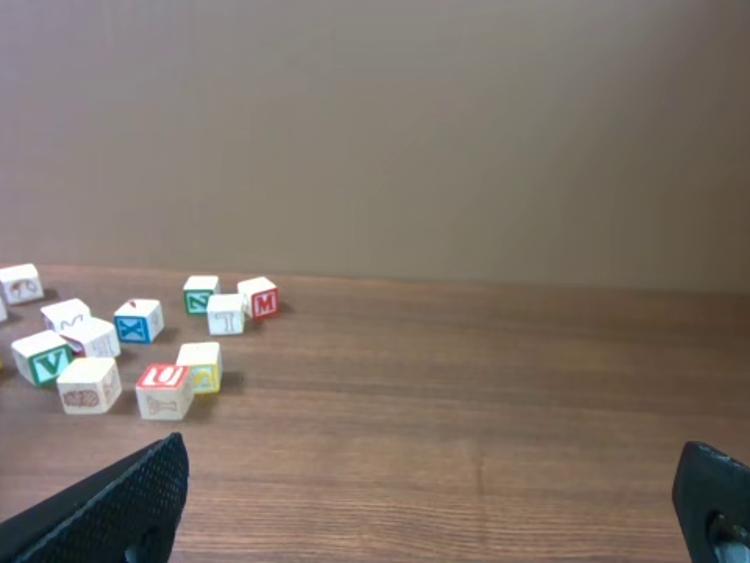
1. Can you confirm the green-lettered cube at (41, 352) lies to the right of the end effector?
nope
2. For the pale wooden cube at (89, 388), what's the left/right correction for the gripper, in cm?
left 25.2
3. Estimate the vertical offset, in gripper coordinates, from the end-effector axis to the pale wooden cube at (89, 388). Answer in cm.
down 15.5
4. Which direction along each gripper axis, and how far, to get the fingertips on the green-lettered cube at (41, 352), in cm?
left 30.9, down 14.5, forward 26.3
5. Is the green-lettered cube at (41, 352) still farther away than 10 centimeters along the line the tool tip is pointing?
yep
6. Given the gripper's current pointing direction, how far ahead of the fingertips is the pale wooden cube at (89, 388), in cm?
22.9
